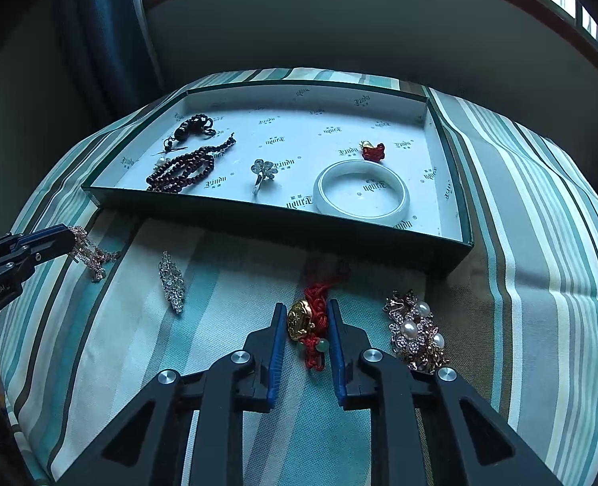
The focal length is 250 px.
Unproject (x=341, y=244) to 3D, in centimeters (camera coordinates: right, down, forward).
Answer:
(2.4, 0.1, 13.5)

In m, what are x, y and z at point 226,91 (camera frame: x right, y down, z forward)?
(-0.099, -0.206, 0.275)

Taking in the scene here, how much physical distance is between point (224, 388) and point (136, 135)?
0.301 m

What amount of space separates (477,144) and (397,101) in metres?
0.114

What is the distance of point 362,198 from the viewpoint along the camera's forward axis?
0.562 feet

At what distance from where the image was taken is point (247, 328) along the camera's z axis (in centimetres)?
12.5

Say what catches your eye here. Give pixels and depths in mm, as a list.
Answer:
- silver crystal brooch (171, 282): 136 mm

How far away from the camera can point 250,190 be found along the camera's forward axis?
185 millimetres

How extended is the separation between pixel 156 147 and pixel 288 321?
27.0 cm

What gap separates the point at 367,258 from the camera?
0.140 metres

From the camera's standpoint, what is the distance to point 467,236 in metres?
0.111

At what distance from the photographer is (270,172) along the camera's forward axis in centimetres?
18.1

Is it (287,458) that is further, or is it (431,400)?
(287,458)

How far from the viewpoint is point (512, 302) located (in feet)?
0.369

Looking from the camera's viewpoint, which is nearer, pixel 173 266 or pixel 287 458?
pixel 287 458

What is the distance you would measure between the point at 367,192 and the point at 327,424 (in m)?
0.154

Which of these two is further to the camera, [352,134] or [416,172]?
[352,134]

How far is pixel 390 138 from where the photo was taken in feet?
0.718
